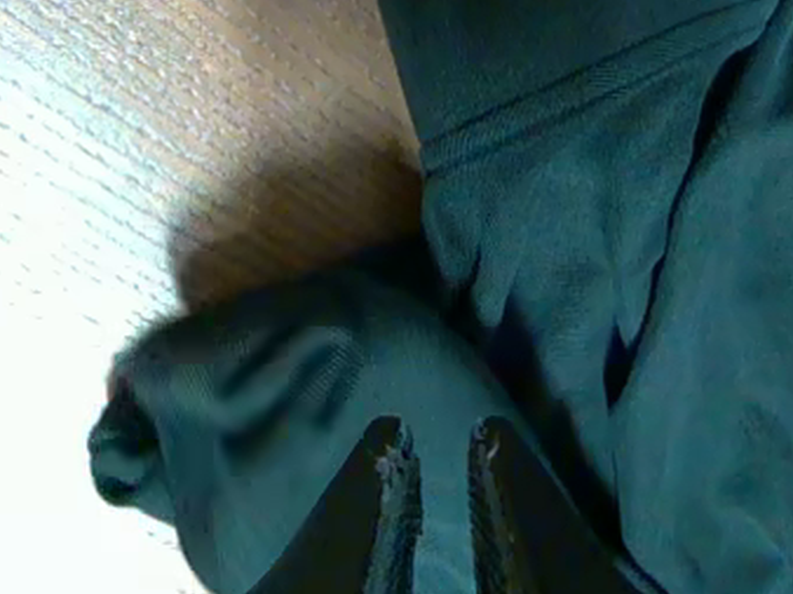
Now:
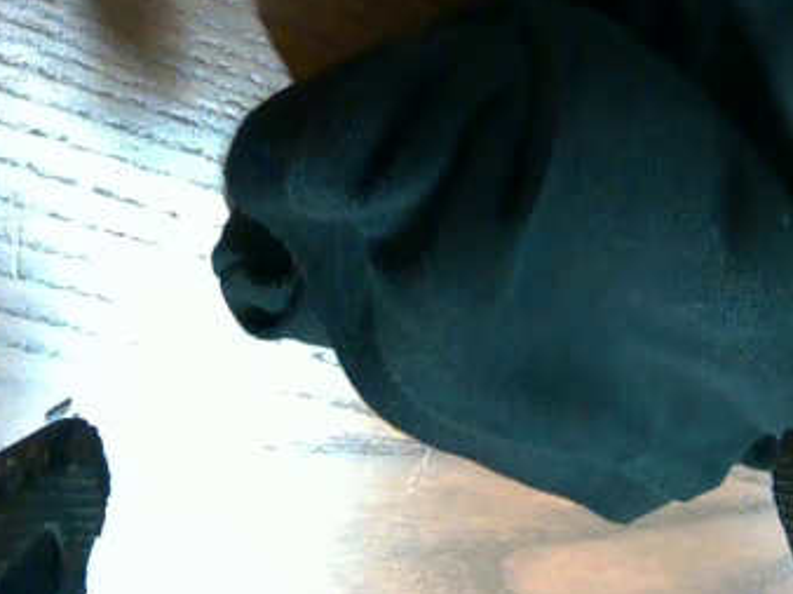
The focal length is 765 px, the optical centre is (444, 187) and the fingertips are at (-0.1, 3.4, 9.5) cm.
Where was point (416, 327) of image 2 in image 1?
[243, 502]
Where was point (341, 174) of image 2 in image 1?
[213, 378]
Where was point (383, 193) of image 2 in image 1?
[240, 396]
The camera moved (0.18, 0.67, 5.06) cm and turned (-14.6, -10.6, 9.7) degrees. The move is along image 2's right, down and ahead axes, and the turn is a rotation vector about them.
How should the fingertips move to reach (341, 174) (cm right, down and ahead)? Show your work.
Same point in image 1: (213, 378)
Lens distortion: small
Without the rotation = (213, 378) rotated by (14.6, 10.6, -9.7) degrees = (383, 199)
Shift in x = 383 - 341 = 42 px
Pixels from centre = 383 - 444 = -61 px
Depth = (focal length * move right - pixels from centre * move ahead) / shift = (765 * 0.18 - (-61) * 5.06) / 42 = (137.7 - (-308.66)) / 42 = 446.36 / 42 = 10.6 cm
Right of the camera = (x - centre x) * depth / focal length = (341 - 444) * 10.6 / 765 = -1.4 cm
Down from the camera = (y - centre y) * depth / focal length = (174 - 187) * 10.6 / 765 = -0.2 cm
Offset = (right, down, depth) - fingertips = (-1.4, -0.2, 10.6) - (-0.1, 3.4, 9.5) = (-1.3, -3.6, 1.1) cm
Between the fingers? no
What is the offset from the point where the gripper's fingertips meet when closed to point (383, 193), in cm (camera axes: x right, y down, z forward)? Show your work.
Same point in image 1: (240, 396)
Lens distortion: small
Without the rotation = (240, 396) rotated by (14.6, 10.6, -9.7) degrees = (410, 211)
Shift in x = 410 - 383 = 27 px
Pixels from centre = 410 - 444 = -34 px
Depth = (focal length * move right - pixels from centre * move ahead) / shift = (765 * 0.18 - (-34) * 5.06) / 27 = (137.7 - (-172.04)) / 27 = 309.74 / 27 = 11.5 cm
Right of the camera = (x - centre x) * depth / focal length = (383 - 444) * 11.5 / 765 = -0.9 cm
Down from the camera = (y - centre y) * depth / focal length = (193 - 187) * 11.5 / 765 = 0.1 cm
Offset = (right, down, depth) - fingertips = (-0.9, 0.1, 11.5) - (-0.1, 3.4, 9.5) = (-0.8, -3.3, 2.0) cm
Between the fingers? no
